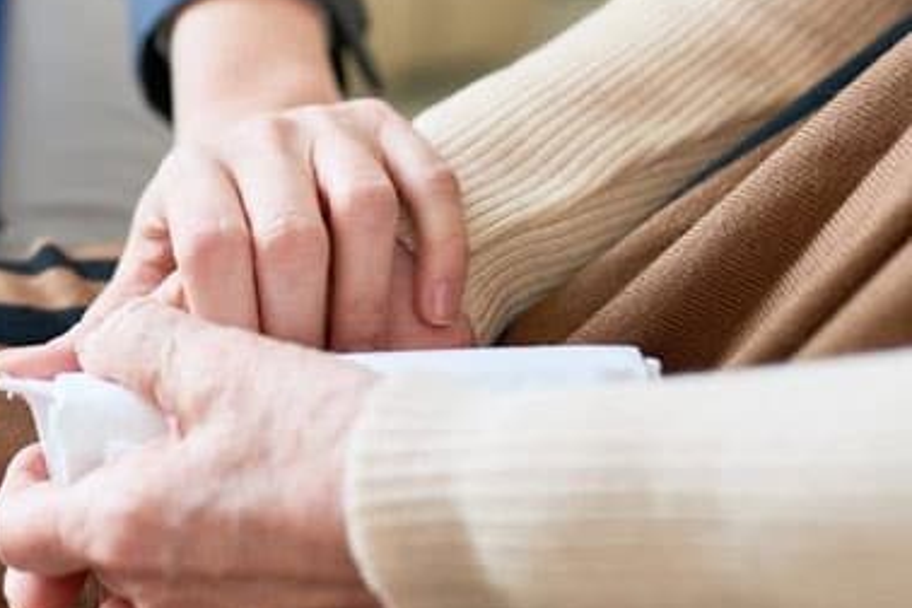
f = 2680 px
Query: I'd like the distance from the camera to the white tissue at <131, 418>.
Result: I'd estimate 711 millimetres.
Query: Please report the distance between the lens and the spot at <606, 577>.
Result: Depth: 639 millimetres.
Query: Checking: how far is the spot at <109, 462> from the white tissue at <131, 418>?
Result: My estimate is 13 millimetres.
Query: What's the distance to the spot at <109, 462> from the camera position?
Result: 709 millimetres or so.
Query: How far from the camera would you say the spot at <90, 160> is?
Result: About 1082 millimetres.
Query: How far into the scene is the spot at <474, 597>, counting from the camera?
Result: 653 millimetres, roughly.
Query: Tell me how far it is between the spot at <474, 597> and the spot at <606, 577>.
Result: Somewhere around 34 millimetres.
